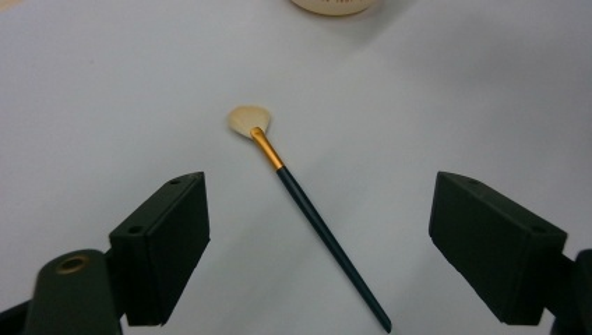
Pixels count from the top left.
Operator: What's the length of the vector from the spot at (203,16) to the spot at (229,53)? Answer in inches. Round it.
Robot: 2 inches
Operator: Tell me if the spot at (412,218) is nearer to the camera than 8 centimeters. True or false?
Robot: false
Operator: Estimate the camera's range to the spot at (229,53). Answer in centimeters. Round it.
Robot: 25 centimeters
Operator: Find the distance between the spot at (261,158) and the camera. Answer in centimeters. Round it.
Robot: 21 centimeters
